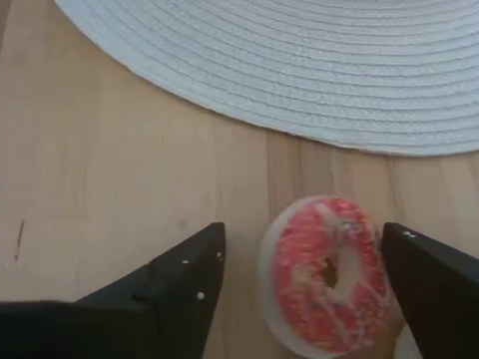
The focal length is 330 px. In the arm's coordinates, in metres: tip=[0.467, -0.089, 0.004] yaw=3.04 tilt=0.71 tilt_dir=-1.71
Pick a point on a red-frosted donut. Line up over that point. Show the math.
Red-frosted donut: pixel (324, 319)
Spot straight below the gripper: (308, 237)
Gap right in the picture ≈ 0.004 m
Gap up in the picture ≈ -0.026 m
Picture right, in the arm's axes = (cos(yaw), sin(yaw)) = (cos(3.04), sin(3.04)) = (-0.995, 0.101)
Picture up, in the arm's axes = (-sin(yaw), cos(yaw)) = (-0.101, -0.995)
Move = gap right * picture right + gap up * picture up = 0.004 * (-0.995, 0.101) + (-0.026) * (-0.101, -0.995) = (-0.001, 0.026) m
Target = tip + move = (0.467, -0.089) + (-0.001, 0.026) = (0.466, -0.063) m
Length of the move = sqrt((-0.001)^2 + 0.026^2) = 0.026 m
Already lined up (within 0.02 m)? 0.026 >= 0.02, so no
